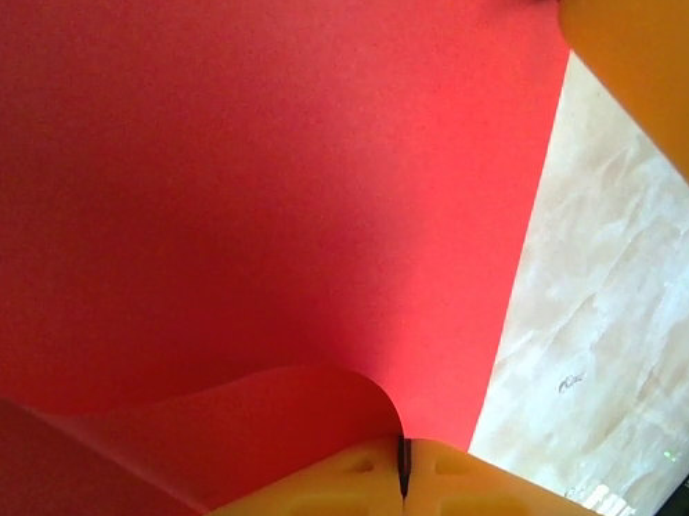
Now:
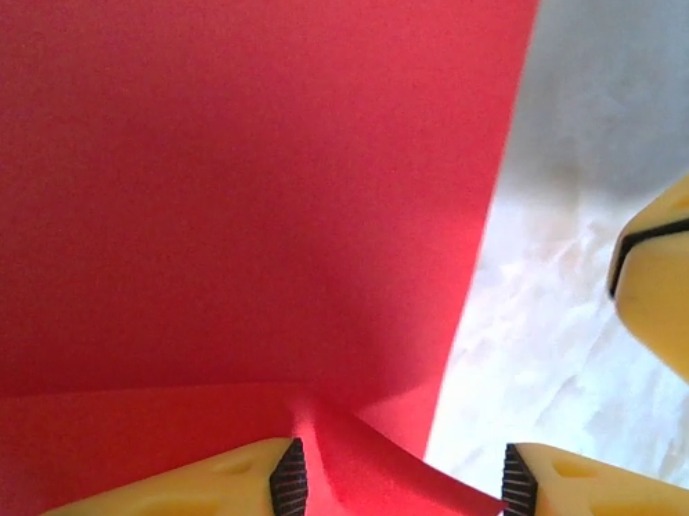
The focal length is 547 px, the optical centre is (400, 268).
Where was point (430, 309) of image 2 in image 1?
[489, 206]
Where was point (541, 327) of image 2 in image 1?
[577, 240]
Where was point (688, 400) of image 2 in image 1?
[674, 329]
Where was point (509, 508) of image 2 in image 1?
on the gripper
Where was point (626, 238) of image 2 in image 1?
moved
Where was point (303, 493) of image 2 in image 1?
on the gripper
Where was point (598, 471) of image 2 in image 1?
on the gripper
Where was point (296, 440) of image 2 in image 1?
on the gripper
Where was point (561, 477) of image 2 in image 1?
on the gripper
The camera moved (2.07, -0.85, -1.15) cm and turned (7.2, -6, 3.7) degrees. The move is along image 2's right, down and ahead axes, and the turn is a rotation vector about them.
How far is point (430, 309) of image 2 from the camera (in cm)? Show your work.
Same point in image 1: (489, 206)
Lens distortion: small
Without the rotation = (489, 206) rotated by (-7.2, 6, -3.7) degrees = (546, 267)
Shift in x = 546 - 430 = 116 px
Pixels from centre = 546 - 400 = 146 px
Depth = (focal length · move right - pixels from centre · move ahead) / shift = (547 · 2.07 - 146 · (-1.15)) / 116 = (1132.29 - (-167.9)) / 116 = 1300.19 / 116 = 11.2 cm
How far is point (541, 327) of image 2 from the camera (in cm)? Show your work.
Same point in image 1: (577, 240)
Lens distortion: small
Without the rotation = (577, 240) rotated by (-7.2, 6, -3.7) degrees = (643, 295)
Shift in x = 643 - 541 = 102 px
Pixels from centre = 643 - 400 = 243 px
Depth = (focal length · move right - pixels from centre · move ahead) / shift = (547 · 2.07 - 243 · (-1.15)) / 102 = (1132.29 - (-279.45)) / 102 = 1411.74 / 102 = 13.8 cm
